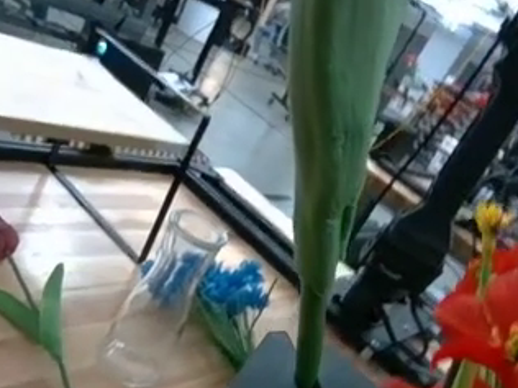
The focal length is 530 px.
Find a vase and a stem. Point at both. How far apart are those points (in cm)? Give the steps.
Vase: at (145, 329), depth ~ 43.3 cm
Stem: at (10, 259), depth ~ 48.7 cm
Difference across the image ~ 14.7 cm
Depth difference = 48.7 - 43.3 = 5.4 cm
Distance = sqrt(difference across the image**2 + depth difference**2) = sqrt(14.7**2 + 5.4**2) = 15.7 cm
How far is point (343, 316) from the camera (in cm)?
69.3
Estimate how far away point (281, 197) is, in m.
3.761
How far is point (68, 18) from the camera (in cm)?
355.4
